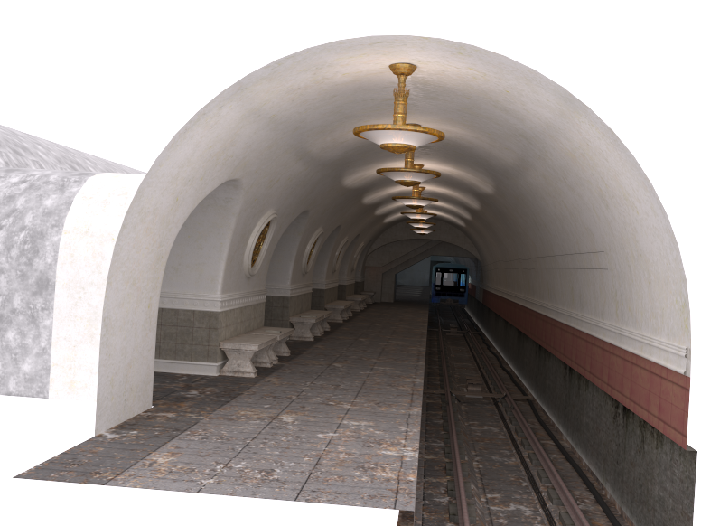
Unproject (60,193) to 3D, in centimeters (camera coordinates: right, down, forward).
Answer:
(-361, -86, 1007)

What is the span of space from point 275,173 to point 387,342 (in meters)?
7.56

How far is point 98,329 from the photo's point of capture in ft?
31.4

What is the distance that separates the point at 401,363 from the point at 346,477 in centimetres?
814

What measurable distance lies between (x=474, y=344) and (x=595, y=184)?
2093cm

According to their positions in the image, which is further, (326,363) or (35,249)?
(326,363)

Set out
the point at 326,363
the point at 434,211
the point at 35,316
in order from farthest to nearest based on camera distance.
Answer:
the point at 434,211
the point at 326,363
the point at 35,316

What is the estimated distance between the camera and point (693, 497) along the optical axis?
7314mm

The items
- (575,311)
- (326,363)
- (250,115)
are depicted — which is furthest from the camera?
(326,363)

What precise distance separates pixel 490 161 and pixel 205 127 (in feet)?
21.9

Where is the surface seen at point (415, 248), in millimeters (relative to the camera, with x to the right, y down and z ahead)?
(3054, -695, 37275)

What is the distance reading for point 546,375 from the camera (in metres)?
16.6

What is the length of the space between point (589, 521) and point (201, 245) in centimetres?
666

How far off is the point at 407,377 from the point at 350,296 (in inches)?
689

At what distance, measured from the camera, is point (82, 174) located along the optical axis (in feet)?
34.6

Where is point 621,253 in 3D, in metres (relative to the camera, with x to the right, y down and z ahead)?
(3.26, -0.11, 9.57)

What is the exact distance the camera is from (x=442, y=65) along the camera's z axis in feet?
28.0

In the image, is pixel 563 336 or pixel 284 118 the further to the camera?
pixel 563 336

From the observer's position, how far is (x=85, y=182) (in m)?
10.3

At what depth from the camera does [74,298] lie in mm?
9603

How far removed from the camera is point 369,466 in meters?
7.25

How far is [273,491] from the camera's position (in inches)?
249

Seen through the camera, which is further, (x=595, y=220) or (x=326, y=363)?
(x=326, y=363)
